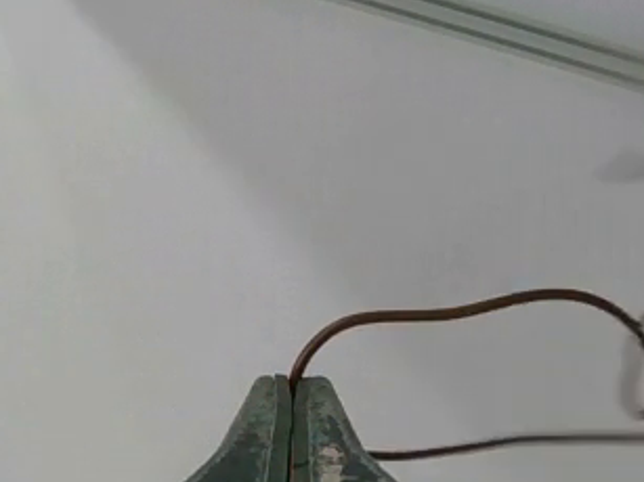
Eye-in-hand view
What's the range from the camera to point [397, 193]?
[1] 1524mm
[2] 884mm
2
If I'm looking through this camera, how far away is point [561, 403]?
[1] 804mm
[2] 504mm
1
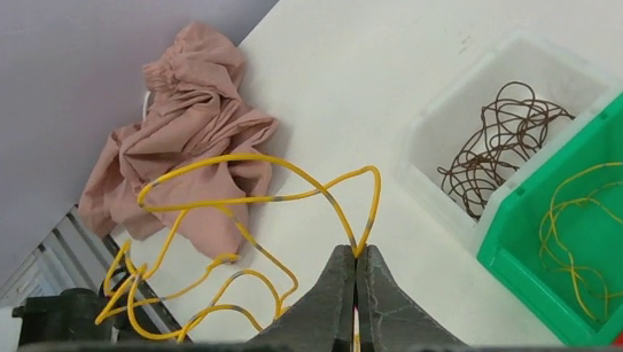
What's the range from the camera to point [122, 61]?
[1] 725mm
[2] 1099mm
1
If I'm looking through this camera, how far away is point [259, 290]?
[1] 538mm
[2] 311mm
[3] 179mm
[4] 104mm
1
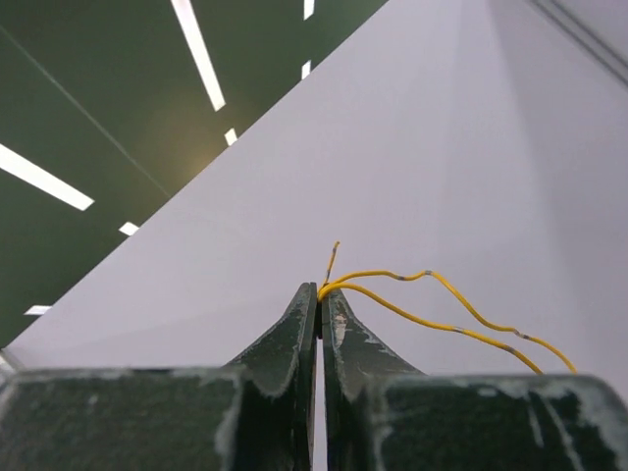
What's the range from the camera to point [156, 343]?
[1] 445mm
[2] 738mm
2
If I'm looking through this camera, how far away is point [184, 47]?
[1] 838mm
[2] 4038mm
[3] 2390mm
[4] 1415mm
3
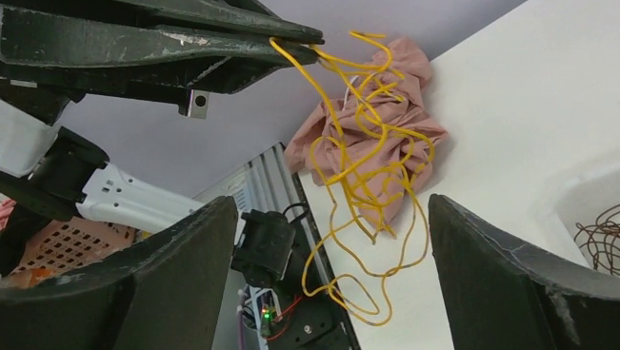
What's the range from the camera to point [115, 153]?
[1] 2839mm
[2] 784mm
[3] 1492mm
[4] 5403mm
2
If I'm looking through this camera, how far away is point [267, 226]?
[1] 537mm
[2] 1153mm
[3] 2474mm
1
